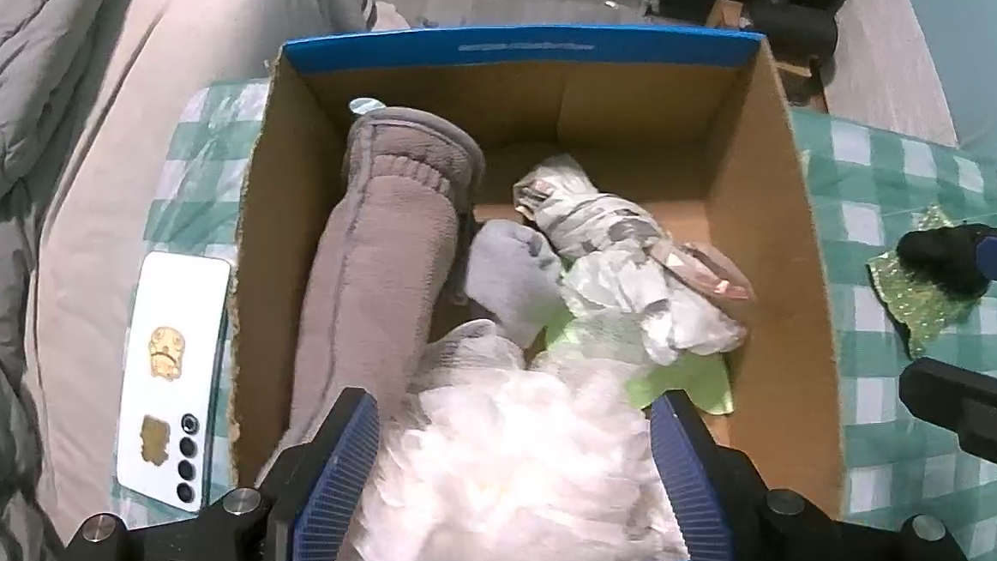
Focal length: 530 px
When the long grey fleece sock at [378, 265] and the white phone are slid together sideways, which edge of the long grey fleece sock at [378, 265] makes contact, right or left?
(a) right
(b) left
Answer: b
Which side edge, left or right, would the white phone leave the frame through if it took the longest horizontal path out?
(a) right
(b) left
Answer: a
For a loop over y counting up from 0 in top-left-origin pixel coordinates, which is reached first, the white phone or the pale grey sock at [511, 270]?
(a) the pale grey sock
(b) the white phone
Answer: a
